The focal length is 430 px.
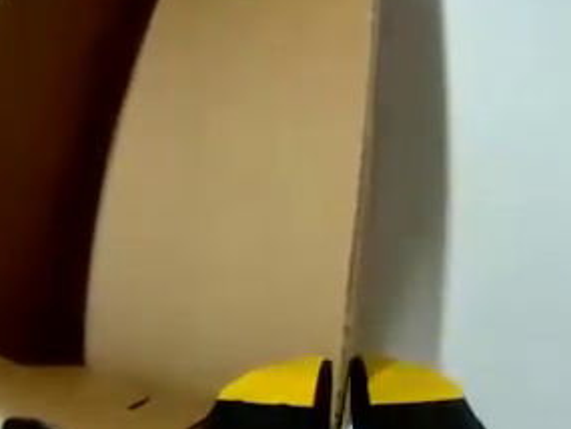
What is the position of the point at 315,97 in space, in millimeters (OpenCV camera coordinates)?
(13, -53, 185)

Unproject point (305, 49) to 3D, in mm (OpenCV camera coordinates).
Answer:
(9, -79, 193)

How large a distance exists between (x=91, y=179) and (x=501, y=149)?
0.649 ft

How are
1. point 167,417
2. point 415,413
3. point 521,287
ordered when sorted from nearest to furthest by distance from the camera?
point 415,413
point 167,417
point 521,287

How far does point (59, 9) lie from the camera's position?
164 mm

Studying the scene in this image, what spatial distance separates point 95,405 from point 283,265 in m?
0.094

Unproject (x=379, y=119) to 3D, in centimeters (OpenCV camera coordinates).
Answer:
(4.2, -4.3, 18.3)

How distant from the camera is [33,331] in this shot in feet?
0.561

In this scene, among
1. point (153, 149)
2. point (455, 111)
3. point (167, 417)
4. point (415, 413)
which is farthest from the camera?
point (153, 149)

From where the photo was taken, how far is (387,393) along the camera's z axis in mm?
84

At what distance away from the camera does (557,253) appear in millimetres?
155

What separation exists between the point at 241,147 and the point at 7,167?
0.108 m

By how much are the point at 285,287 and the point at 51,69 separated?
14.6 centimetres

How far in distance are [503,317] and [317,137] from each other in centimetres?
11.1

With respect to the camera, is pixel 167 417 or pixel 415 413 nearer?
pixel 415 413

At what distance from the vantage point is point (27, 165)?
0.164 m

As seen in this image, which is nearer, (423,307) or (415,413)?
(415,413)

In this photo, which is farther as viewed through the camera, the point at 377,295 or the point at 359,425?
the point at 377,295

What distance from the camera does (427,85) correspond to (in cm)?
18.1

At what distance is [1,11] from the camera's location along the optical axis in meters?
0.133

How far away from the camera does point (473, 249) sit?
0.163m

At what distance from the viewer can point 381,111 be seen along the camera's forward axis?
0.602 ft

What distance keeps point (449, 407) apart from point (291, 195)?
0.117m
